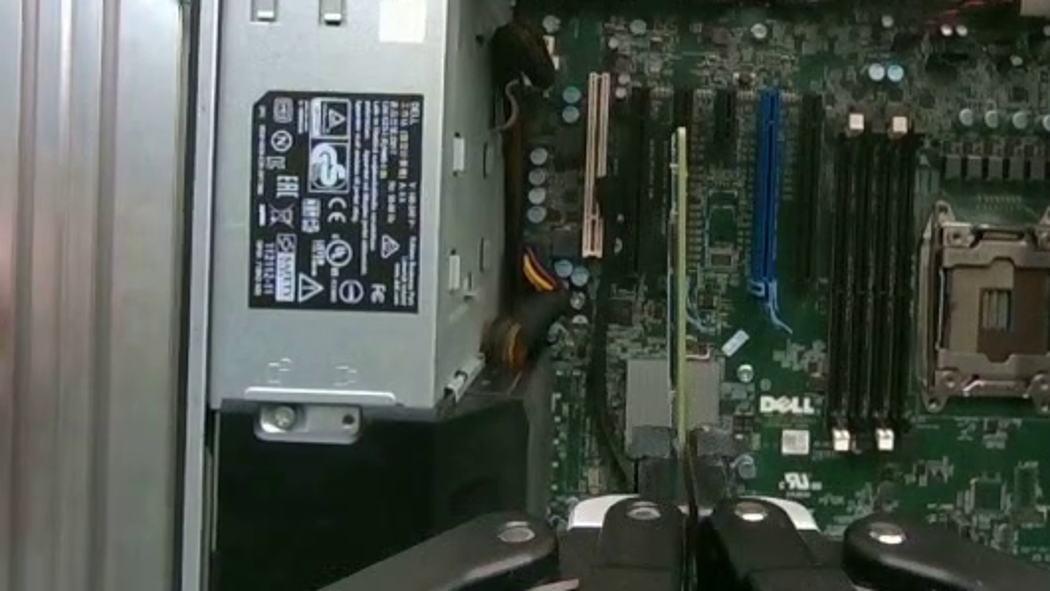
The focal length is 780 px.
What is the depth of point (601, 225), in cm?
36.2
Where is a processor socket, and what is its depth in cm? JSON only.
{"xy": [997, 284], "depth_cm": 37.7}
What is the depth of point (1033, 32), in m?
0.380
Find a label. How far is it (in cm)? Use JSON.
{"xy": [337, 159], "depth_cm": 22.9}
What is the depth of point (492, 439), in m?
0.250
